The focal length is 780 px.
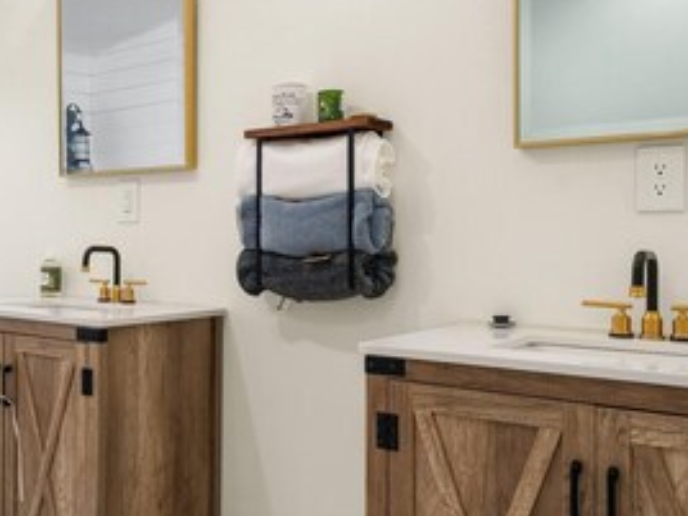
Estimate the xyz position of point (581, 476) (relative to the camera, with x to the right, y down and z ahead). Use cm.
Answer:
(39, 37, 143)

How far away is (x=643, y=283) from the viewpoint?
1814mm

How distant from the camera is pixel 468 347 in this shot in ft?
5.19

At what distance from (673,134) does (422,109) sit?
594 millimetres

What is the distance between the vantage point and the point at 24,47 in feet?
9.89

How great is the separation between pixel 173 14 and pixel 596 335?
1627 millimetres

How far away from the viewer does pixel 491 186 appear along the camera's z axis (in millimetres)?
2047

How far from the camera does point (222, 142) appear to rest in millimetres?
2456

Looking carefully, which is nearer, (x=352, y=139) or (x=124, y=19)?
(x=352, y=139)

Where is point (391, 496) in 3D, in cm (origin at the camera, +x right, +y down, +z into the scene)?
(8, 47, 159)

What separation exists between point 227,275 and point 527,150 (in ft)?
3.21

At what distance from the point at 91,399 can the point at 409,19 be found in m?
1.33

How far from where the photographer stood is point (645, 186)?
1870 mm

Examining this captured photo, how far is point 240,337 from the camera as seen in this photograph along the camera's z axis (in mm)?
2422

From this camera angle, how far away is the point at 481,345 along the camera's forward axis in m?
1.64

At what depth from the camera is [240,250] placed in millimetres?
2427

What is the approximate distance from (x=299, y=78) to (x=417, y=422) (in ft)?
3.82

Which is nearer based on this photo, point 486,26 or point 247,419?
point 486,26

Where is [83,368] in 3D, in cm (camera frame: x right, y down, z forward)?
(-71, 30, 202)

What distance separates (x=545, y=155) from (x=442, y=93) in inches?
12.3
